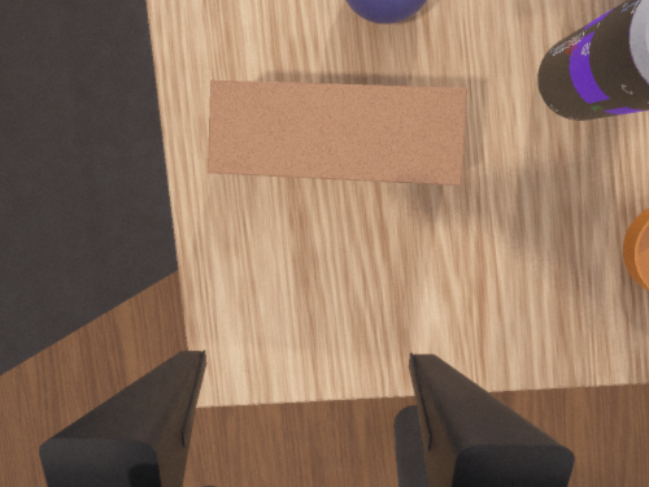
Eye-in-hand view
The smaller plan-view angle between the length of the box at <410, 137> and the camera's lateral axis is 3°.
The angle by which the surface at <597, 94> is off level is 90°.
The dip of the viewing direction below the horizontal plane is 80°.
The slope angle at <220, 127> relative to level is 0°.
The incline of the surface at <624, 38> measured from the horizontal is 89°.
